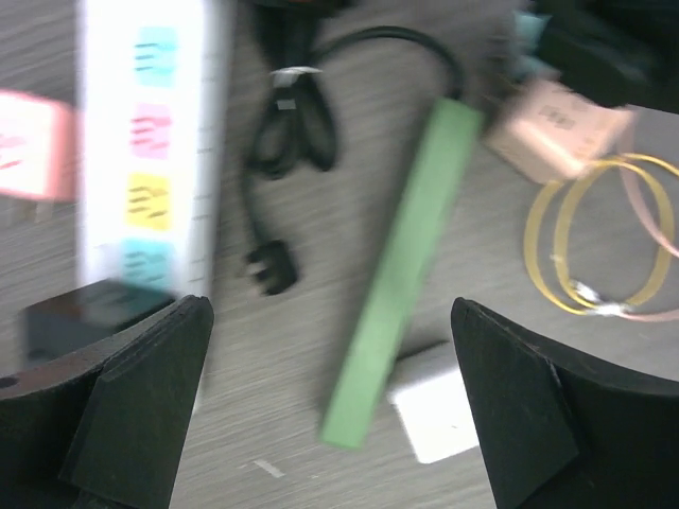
Scanning the photo from top to bottom, which of the green bar or the pink plug would you reach first? Answer in JSON.
Answer:
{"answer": "the pink plug"}
After mirroring the image top-to-bottom, on which side of the gripper, right or left, would the green bar sit? Answer in JSON.
Answer:
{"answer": "right"}
If a reach ended at the pink plug instead of the green bar, which way must the arm go to fix it, left or right? Answer in JSON.
Answer:
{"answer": "right"}
Mirror the photo across its vertical centre line. From the pink plug, which way is the white power strip now, right or left? Answer in JSON.
Answer:
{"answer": "left"}
Suppose you trimmed away the right half of the picture. Would most of the white power strip remain? Answer in JSON.
Answer:
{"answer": "yes"}
